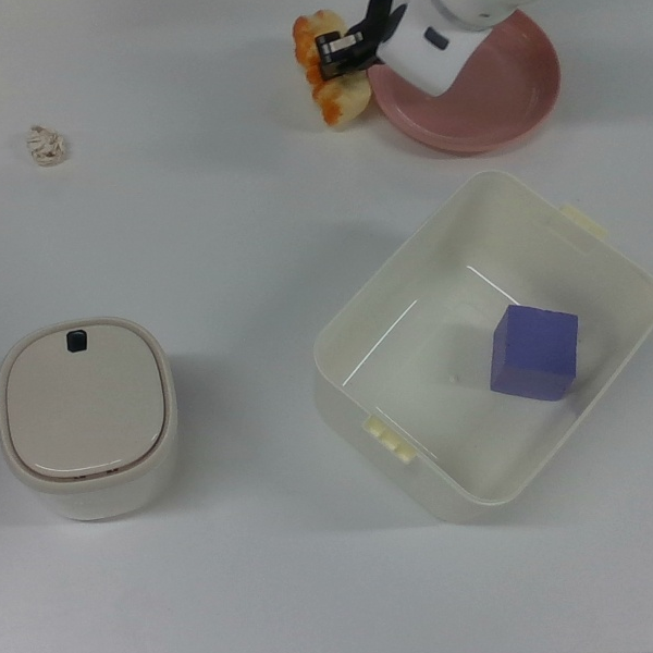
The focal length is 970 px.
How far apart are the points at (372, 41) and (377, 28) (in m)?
0.014
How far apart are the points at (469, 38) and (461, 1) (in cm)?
3.9
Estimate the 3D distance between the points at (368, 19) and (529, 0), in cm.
16.1
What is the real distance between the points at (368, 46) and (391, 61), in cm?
10.1
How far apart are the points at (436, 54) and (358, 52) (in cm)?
12.1
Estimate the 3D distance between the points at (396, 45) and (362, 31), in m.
0.099
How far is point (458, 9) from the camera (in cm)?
74.1
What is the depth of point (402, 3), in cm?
76.2
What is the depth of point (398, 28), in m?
0.751
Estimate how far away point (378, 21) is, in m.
0.822
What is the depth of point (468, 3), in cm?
73.4
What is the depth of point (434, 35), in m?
0.757
